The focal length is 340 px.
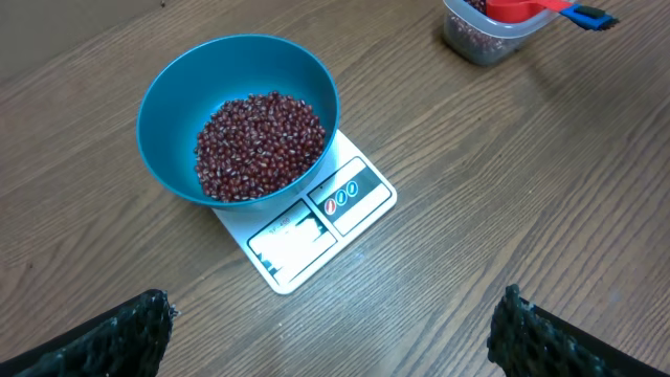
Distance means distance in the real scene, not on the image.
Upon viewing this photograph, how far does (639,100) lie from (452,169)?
251 millimetres

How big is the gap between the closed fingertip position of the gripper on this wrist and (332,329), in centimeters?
23.1

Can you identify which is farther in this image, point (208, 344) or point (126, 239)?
point (126, 239)

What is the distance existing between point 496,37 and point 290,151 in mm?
253

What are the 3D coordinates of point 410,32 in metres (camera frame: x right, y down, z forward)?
(0.099, -0.208, 0.450)

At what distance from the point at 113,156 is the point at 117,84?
10.6 centimetres

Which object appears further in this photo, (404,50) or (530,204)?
(404,50)

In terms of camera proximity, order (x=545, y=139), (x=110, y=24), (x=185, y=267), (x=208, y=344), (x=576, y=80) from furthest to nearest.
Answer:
1. (x=110, y=24)
2. (x=576, y=80)
3. (x=545, y=139)
4. (x=185, y=267)
5. (x=208, y=344)

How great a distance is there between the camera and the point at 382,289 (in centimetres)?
32.0

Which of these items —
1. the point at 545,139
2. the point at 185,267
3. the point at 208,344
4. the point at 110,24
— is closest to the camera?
the point at 208,344

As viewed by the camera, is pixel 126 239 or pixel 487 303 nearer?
pixel 487 303

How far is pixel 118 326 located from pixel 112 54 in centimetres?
49.2

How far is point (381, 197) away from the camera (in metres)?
0.341

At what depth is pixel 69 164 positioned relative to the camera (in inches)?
14.98

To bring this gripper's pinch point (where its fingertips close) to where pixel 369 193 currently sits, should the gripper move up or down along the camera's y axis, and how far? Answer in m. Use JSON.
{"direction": "up", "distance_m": 0.030}

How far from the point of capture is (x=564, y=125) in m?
0.389

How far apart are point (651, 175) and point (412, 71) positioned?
28.3 cm

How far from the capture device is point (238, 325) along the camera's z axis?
0.310 metres

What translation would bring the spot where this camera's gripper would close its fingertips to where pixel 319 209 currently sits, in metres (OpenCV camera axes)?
(-0.015, -0.014, 0.237)

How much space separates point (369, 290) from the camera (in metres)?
0.320

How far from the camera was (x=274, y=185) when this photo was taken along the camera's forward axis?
30.3 centimetres

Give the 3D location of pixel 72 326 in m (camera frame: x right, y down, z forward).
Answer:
(-0.245, 0.127, 0.312)

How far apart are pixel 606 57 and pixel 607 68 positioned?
20 mm

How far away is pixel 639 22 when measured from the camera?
0.449m

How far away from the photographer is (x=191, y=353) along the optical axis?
30.1 cm

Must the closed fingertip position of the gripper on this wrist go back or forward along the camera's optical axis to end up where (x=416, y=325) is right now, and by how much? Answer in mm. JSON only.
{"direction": "forward", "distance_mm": 212}

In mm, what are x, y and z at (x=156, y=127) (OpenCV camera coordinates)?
(-157, -54, 296)
